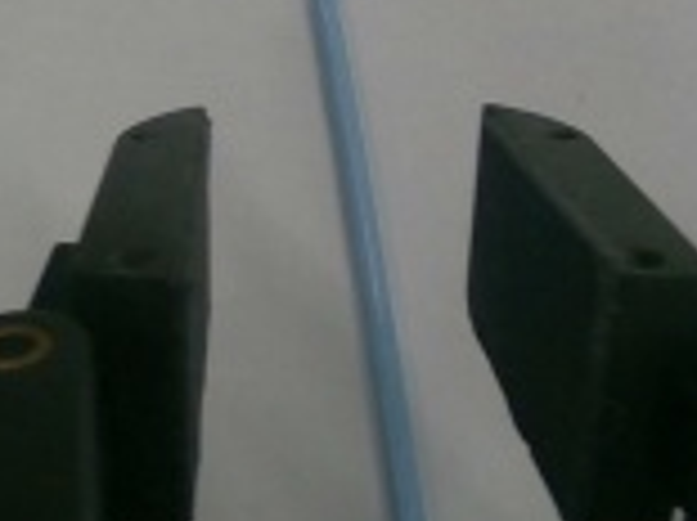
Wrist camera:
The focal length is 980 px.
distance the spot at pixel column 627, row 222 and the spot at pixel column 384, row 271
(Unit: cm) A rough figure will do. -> about 8 centimeters
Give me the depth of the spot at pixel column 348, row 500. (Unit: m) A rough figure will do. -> about 0.15 meters
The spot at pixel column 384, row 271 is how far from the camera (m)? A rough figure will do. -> about 0.16 meters
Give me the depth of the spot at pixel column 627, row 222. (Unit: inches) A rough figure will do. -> about 3 inches
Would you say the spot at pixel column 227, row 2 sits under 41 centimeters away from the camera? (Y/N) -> Y
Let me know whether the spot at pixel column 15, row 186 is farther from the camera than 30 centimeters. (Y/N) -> N
